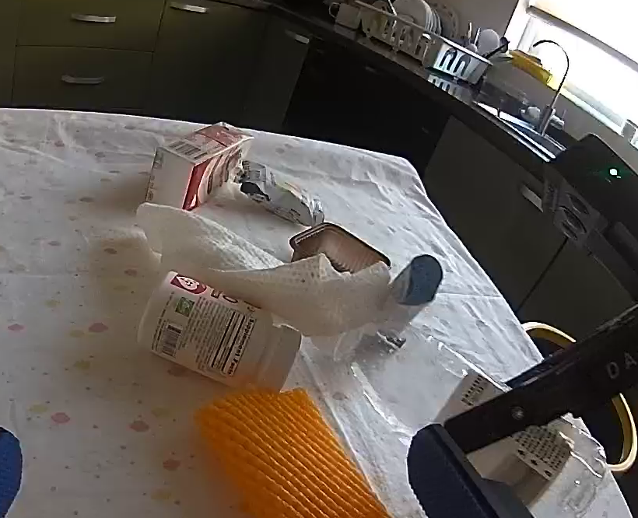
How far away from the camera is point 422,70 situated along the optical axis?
4.189ft

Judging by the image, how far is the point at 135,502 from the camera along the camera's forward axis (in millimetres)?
185

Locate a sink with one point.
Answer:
(523,128)

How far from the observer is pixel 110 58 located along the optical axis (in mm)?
1356

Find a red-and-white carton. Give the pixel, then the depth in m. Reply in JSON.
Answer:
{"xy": [198, 163], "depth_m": 0.355}

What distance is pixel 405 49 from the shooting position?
145.5 centimetres

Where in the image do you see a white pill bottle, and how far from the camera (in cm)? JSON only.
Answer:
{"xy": [213, 334], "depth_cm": 24.1}

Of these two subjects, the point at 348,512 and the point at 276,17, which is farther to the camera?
the point at 276,17

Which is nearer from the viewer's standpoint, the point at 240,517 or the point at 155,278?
the point at 240,517

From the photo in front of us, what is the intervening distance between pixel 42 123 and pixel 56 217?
0.131 metres

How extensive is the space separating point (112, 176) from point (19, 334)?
0.659 feet

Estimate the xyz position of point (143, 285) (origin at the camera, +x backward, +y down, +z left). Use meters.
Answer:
(-0.299, 0.017, 0.114)

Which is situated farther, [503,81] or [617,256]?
[503,81]

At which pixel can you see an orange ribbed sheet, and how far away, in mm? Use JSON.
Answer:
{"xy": [313, 513], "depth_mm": 192}

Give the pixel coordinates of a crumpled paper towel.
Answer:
(268, 264)

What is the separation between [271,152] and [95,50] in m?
1.163

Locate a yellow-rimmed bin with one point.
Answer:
[625, 427]

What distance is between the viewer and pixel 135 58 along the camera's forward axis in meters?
1.407

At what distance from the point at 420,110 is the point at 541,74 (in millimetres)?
592

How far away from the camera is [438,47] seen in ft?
4.432

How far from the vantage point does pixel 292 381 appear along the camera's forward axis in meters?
0.284

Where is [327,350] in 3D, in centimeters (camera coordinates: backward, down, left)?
(-31.8, 6.1, -0.7)

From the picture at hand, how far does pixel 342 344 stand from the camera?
322mm
